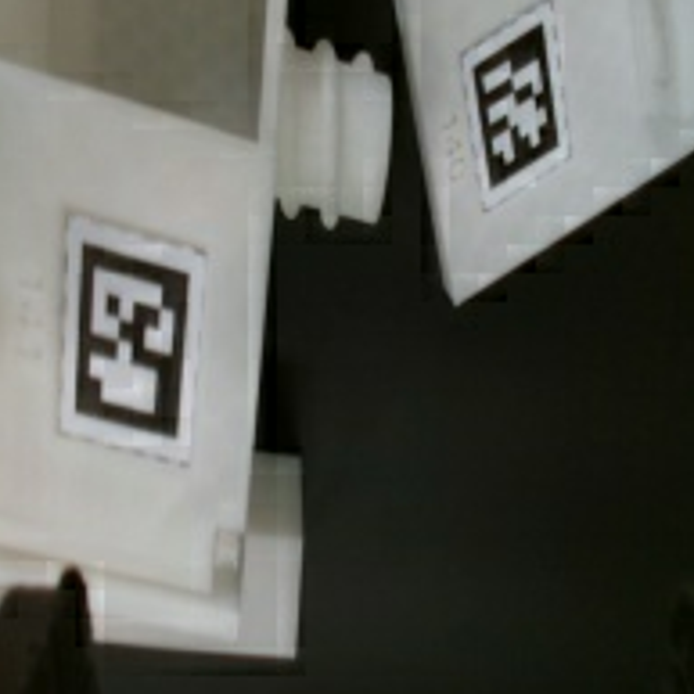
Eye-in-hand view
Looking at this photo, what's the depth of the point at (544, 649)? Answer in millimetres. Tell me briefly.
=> 201 millimetres from the camera.
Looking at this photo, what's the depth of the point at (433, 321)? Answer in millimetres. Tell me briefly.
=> 176 millimetres from the camera.
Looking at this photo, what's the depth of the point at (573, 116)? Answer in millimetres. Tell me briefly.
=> 158 millimetres from the camera.
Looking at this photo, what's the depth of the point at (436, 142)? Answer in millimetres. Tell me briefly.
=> 155 millimetres from the camera.
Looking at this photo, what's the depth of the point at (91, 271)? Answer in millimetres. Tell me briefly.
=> 107 millimetres from the camera.
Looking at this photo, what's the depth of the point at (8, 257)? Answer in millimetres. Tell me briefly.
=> 105 millimetres from the camera.
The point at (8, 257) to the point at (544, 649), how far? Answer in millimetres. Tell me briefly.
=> Somewhere around 176 millimetres.
